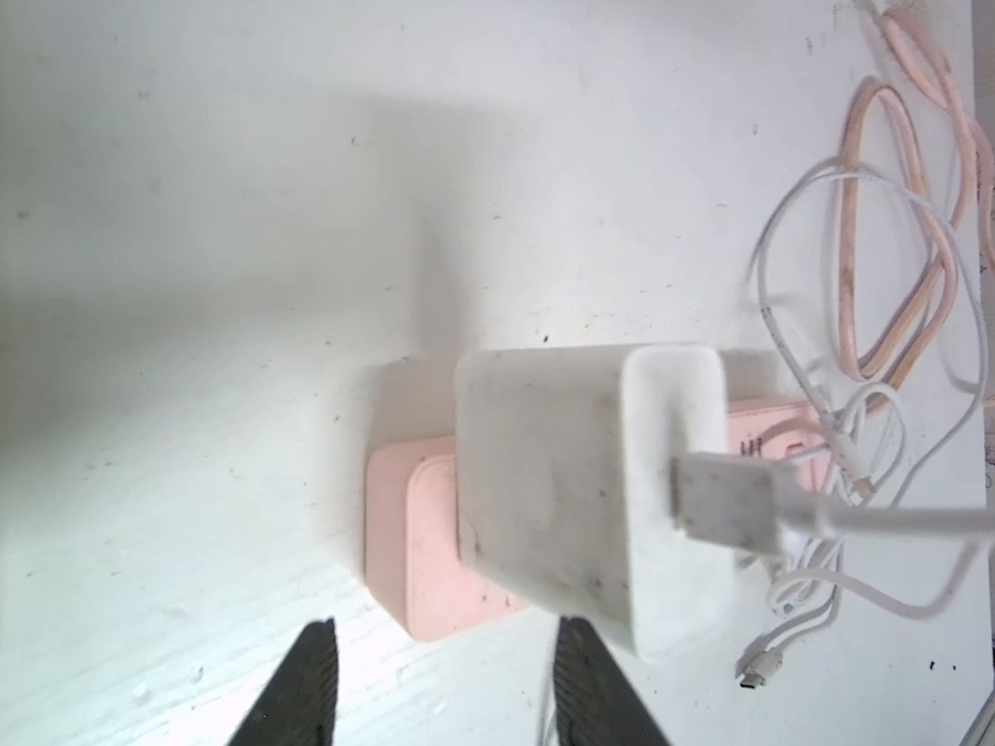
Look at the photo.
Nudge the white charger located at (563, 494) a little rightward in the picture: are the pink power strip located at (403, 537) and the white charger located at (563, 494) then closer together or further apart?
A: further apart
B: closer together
A
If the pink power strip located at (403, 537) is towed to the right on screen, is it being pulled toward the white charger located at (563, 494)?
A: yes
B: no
A
